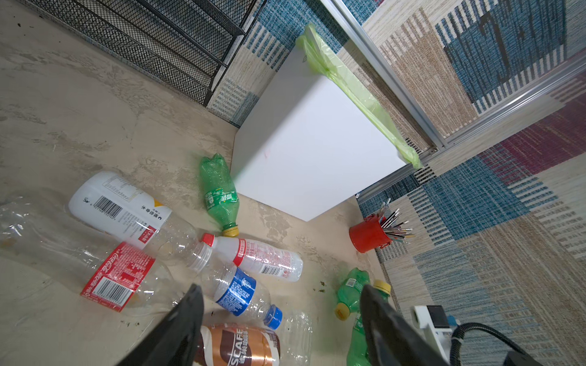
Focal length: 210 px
Tell me if the fingertips are on the left or right side of the green bottle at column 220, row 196 as seen in the image. -> right
Would the gripper's fingertips pass the green bottle on a forward move of 50 cm? (Y/N) -> Y
To bring the blue label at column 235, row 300 into line with the stationary gripper, toward which side of the picture should it be moved? -> right
In the picture, does the path from the green bottle to the blue label go down or up? -> down
Would the fingertips end up beyond the blue label if the gripper moved forward exactly 7 cm? (Y/N) -> N
